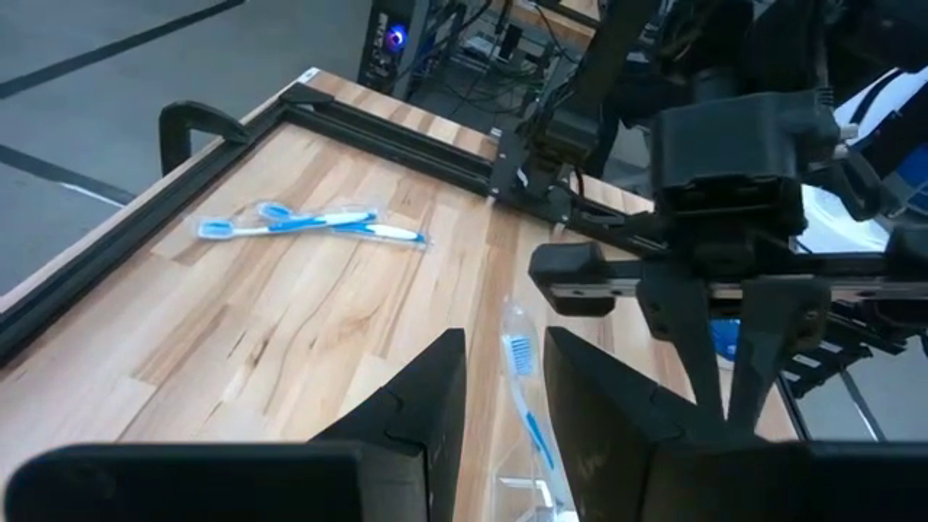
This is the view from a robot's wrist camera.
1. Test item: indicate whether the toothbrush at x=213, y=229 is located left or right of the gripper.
left
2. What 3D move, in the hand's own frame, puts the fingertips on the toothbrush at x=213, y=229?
Left 265 millimeters / down 71 millimeters / forward 354 millimeters
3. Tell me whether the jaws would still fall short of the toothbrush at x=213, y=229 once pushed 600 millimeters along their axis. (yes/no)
No
